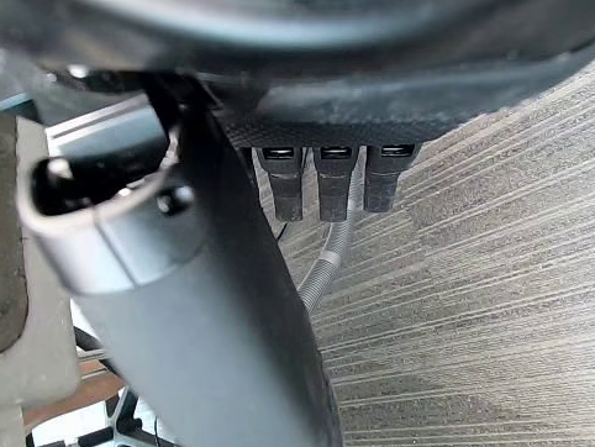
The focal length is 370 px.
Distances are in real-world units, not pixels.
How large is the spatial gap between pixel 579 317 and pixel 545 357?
0.082 metres

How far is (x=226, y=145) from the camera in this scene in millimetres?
66

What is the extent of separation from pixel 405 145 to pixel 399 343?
2.263 feet

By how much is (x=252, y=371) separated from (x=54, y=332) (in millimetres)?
246

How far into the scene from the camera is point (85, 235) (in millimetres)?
48

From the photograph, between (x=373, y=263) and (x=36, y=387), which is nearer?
(x=36, y=387)

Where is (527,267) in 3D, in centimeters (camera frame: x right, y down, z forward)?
(37.2, 7.1, 58.8)

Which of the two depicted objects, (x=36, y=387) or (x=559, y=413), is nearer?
(x=36, y=387)

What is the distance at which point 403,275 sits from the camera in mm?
726

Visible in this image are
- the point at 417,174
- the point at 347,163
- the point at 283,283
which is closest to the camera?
the point at 283,283

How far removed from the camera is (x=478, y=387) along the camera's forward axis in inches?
24.60

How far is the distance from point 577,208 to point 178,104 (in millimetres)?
659

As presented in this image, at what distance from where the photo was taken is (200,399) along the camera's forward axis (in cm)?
5.9

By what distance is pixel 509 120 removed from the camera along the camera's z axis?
0.619 meters

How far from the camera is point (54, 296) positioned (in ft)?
0.837

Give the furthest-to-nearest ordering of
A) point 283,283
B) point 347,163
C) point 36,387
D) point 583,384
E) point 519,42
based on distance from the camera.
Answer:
1. point 583,384
2. point 36,387
3. point 347,163
4. point 283,283
5. point 519,42

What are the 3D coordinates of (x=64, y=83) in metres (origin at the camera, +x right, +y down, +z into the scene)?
(-0.033, -0.020, 0.055)

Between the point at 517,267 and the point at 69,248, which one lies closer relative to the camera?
the point at 69,248

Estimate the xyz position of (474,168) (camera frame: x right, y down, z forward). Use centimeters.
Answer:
(30.9, -9.6, 65.1)

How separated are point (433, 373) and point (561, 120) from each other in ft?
1.561

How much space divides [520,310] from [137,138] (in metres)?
0.680

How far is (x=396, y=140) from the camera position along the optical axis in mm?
97

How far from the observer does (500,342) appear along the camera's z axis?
60.7 centimetres
